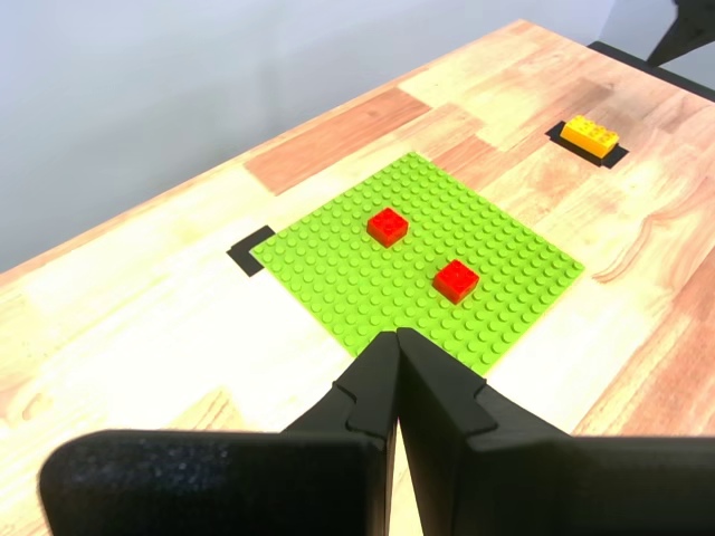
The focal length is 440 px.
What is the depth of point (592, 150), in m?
0.59
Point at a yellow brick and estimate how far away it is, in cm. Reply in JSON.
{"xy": [587, 134], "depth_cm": 58.2}
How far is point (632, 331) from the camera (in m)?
0.43
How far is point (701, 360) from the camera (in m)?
0.41
